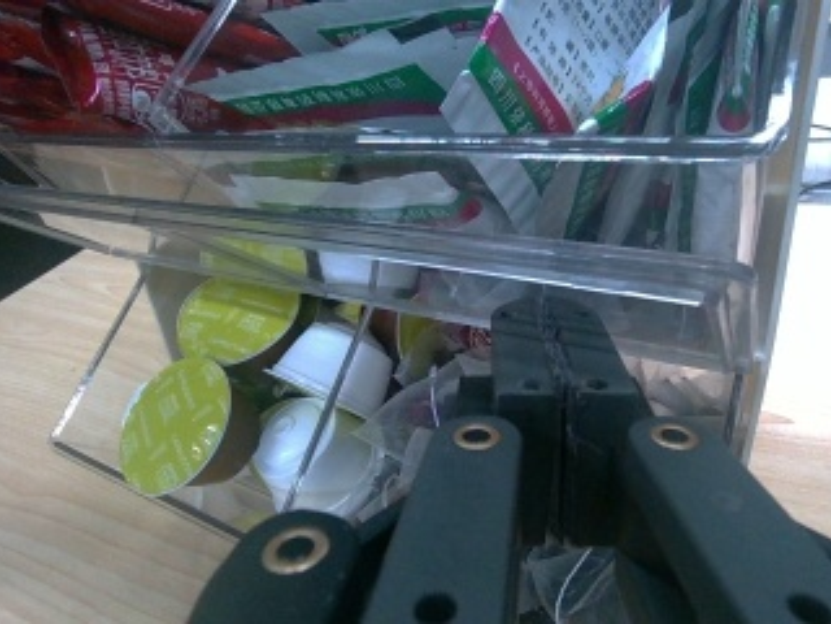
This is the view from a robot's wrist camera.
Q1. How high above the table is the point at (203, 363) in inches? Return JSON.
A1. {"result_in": 4.0}

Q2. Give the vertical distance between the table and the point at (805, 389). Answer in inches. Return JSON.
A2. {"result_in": 0.0}

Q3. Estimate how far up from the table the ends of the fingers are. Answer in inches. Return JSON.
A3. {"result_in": 6.3}

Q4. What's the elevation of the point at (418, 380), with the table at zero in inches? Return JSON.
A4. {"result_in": 3.2}

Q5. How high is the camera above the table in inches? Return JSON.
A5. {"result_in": 9.3}

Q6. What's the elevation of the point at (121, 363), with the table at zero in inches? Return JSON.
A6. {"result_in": 3.5}

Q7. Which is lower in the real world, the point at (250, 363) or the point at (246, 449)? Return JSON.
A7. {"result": "point at (246, 449)"}

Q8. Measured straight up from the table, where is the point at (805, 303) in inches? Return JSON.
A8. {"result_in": 0.0}

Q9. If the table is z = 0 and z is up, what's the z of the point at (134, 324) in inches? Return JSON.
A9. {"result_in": 3.9}

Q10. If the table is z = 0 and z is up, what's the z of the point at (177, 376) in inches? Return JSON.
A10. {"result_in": 3.9}

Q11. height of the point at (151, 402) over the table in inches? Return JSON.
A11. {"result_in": 3.7}

